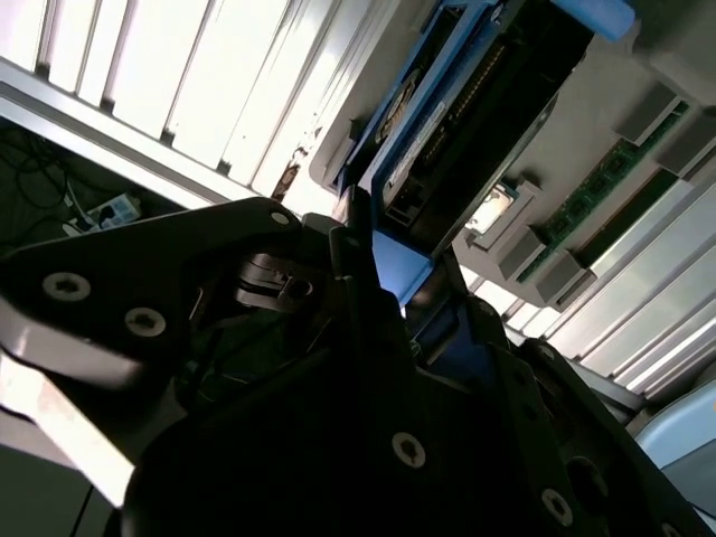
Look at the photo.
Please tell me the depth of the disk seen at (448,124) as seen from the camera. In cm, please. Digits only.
13.1

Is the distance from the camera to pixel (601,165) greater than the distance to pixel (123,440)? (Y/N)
Y

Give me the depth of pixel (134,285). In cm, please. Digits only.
7.3

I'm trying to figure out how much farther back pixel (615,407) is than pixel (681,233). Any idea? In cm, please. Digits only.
9.3

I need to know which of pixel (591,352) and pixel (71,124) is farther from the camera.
pixel (591,352)

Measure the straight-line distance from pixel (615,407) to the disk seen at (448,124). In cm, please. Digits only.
38.5

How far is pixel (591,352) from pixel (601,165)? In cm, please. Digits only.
17.0

